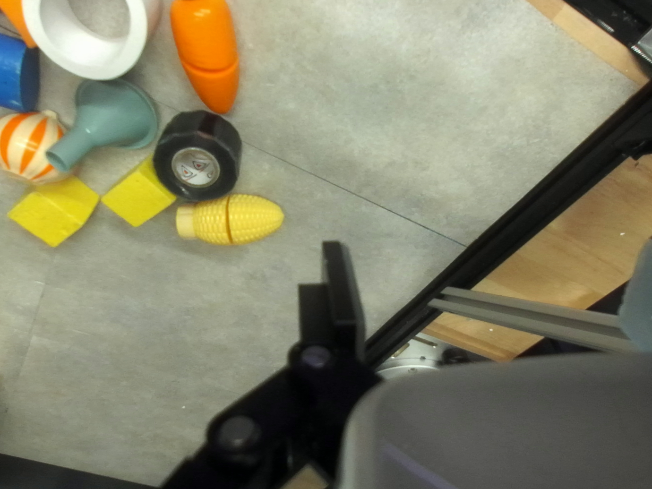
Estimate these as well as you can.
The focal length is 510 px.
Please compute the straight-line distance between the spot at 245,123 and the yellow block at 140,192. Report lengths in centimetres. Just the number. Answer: 9
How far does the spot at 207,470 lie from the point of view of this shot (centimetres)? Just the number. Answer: 9
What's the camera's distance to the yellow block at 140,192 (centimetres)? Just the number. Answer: 34
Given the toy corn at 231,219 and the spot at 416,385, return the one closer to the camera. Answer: spot at 416,385
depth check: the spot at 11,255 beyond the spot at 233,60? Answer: Yep.
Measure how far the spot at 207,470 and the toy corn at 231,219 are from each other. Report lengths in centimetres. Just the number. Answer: 28
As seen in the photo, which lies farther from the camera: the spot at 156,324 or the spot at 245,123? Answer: spot at 156,324
